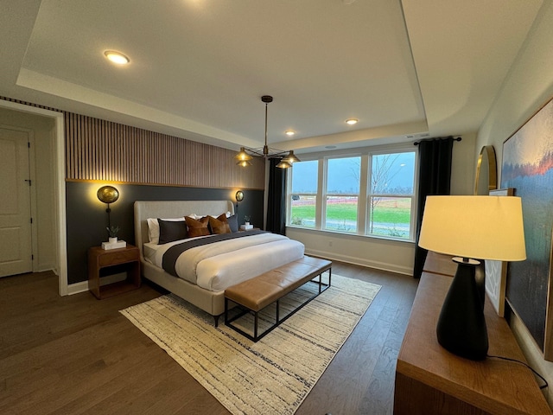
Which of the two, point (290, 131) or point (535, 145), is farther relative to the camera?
point (290, 131)

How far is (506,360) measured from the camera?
1043 millimetres

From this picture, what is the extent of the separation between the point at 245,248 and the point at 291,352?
4.72 feet

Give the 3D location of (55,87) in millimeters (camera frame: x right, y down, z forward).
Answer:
(-2426, -1315, 2475)

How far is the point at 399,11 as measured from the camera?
145cm

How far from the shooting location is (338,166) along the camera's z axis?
17.0ft

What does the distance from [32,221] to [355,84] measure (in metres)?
5.41

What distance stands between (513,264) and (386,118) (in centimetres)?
273

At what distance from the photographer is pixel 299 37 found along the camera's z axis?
1.75m

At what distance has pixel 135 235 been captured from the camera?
3.65m

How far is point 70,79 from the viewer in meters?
2.49

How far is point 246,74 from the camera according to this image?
2295 millimetres

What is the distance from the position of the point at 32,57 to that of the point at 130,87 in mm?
782

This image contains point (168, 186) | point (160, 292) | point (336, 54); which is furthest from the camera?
point (168, 186)

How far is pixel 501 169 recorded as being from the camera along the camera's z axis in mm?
1740

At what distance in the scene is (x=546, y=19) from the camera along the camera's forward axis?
3.75 feet

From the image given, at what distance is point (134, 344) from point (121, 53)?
2.67 metres

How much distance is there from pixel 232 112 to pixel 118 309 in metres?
3.02

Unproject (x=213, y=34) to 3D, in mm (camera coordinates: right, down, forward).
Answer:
(-479, -1324, 1721)

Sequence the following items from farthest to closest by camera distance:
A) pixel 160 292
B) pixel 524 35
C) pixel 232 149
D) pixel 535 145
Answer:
pixel 232 149 → pixel 160 292 → pixel 524 35 → pixel 535 145

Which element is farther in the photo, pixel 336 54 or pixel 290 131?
pixel 290 131

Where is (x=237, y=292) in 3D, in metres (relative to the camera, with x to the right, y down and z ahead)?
(-0.41, 0.88, 2.33)

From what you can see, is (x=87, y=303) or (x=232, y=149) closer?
(x=87, y=303)
